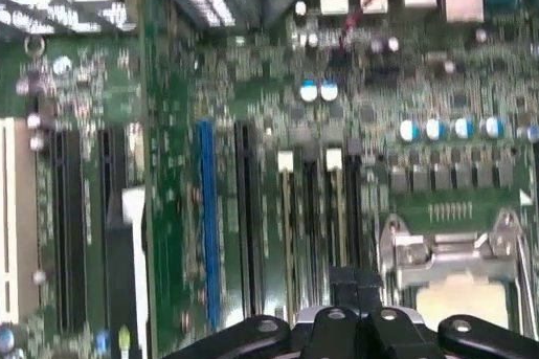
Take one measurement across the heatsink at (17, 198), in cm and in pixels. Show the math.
Physical size ≈ 8.6 cm
Opposite edges: (17, 119), (17, 322)
Size in pixels = 322 - 119 = 203 px
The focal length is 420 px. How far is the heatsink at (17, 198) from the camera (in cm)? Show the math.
Depth = focal length * physical size / size in pixels = 420 * 8.6 / 203 = 17.8 cm
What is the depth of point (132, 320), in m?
0.122
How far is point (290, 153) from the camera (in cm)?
17.9
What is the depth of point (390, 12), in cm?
18.7
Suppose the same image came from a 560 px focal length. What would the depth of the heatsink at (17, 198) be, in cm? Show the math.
Depth = focal length * physical size / size in pixels = 560 * 8.6 / 203 = 23.7 cm
